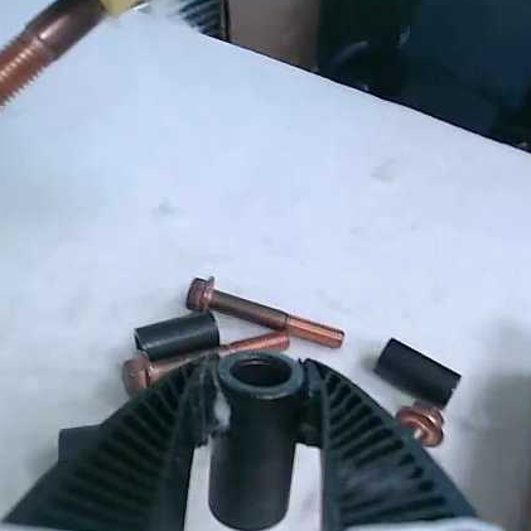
[request] Determine the physical width of the black cylindrical sleeve seen at x=256, y=445. [cm] Return JSON.
[reply] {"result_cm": 1.8}
[request] Check the length of the black cylindrical sleeve seen at x=256, y=445. [cm] Return JSON.
[reply] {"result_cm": 4.1}
[request] The black cylindrical sleeve seen at x=256, y=445 — depth in cm? Return JSON.
[reply] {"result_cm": 12.2}
